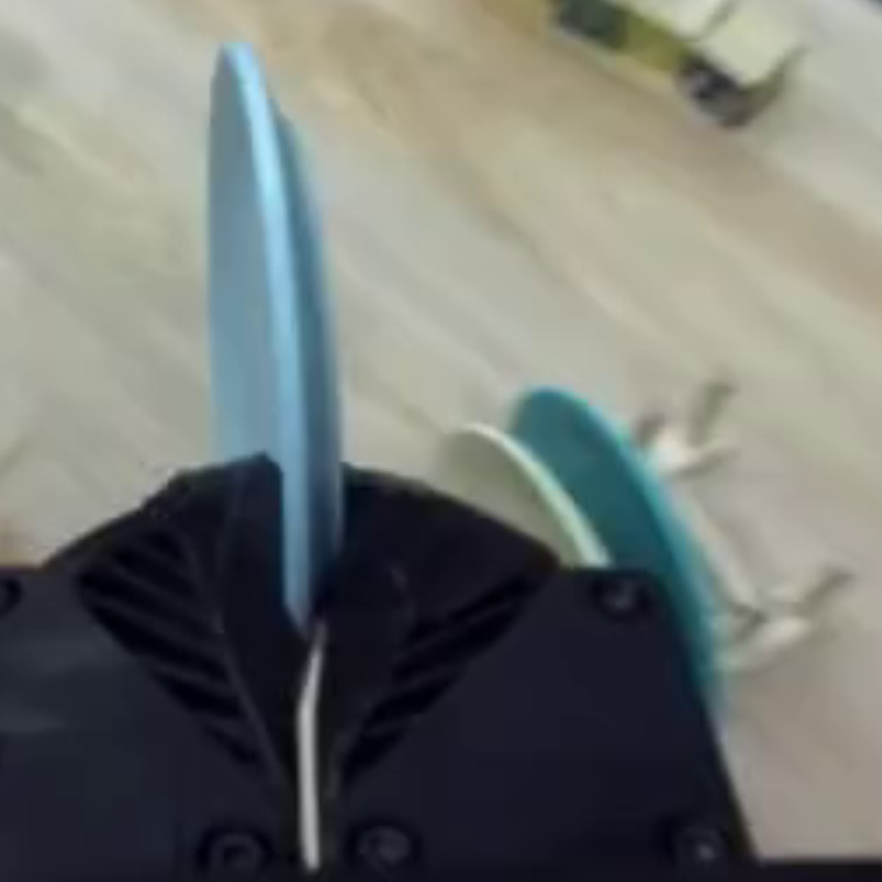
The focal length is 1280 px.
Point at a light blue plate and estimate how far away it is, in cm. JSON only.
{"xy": [596, 460], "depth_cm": 34.9}
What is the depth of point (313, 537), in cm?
17.1
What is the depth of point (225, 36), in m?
0.545
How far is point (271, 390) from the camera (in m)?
0.179
